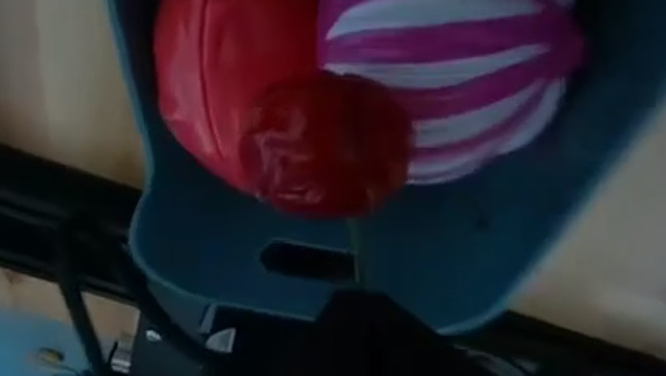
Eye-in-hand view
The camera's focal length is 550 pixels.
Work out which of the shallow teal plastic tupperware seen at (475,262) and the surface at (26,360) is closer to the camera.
The shallow teal plastic tupperware seen at (475,262) is closest.

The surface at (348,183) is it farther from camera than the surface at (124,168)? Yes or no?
No.

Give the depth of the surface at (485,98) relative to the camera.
The depth is 4.0in.

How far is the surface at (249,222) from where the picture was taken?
That's 6.9in.

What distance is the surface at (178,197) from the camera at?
6.5in, roughly.

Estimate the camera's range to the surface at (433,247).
I'd say 6.3in.

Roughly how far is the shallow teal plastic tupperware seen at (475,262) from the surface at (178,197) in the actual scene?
About 3.5in apart.

